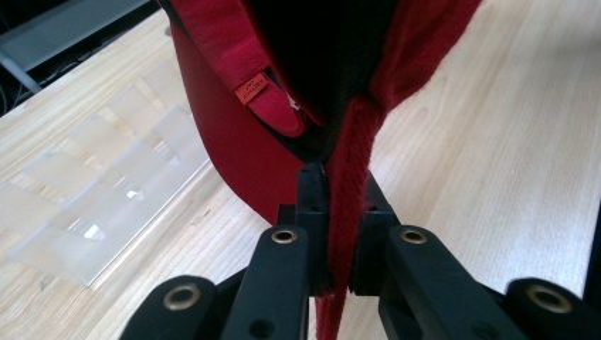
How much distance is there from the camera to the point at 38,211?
241 mm

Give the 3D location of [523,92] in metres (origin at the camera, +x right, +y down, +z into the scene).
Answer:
(0.201, -0.072, 0.274)

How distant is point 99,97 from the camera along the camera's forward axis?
1.262 ft

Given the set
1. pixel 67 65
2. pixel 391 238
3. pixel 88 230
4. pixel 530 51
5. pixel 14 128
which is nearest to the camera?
pixel 391 238

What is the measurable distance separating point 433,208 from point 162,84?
0.262 meters

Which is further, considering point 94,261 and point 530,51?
point 530,51

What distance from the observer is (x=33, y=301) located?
23.4 centimetres

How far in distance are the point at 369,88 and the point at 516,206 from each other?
20.9cm

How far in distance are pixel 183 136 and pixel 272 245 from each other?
211mm

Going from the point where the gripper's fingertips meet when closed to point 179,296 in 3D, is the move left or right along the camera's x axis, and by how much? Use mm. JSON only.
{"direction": "left", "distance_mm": 32}

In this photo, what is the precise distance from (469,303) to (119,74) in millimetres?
475

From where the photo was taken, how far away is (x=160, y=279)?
228 mm

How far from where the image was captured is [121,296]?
0.225 metres

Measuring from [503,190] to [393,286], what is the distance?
7.78 inches

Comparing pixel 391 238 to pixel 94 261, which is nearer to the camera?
pixel 391 238

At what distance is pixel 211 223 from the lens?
24.9cm

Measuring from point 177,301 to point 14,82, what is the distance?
204.7 cm

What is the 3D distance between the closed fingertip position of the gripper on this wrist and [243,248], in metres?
0.142

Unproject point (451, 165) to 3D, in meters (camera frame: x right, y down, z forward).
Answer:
(0.120, -0.005, 0.244)

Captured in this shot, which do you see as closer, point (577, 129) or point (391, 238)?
point (391, 238)

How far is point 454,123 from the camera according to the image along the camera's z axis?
267mm

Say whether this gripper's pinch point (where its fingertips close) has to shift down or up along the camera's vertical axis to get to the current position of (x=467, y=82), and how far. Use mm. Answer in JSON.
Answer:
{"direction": "up", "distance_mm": 91}

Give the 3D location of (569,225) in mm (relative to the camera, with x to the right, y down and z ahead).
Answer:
(178, 36, 202)

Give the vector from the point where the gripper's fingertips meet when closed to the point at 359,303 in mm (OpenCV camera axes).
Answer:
(28, 79, 83)

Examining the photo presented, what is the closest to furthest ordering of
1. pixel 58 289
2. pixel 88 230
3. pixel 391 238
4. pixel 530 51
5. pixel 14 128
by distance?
pixel 391 238
pixel 88 230
pixel 58 289
pixel 530 51
pixel 14 128

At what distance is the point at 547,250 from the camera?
19.5 cm

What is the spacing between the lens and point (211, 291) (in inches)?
2.26
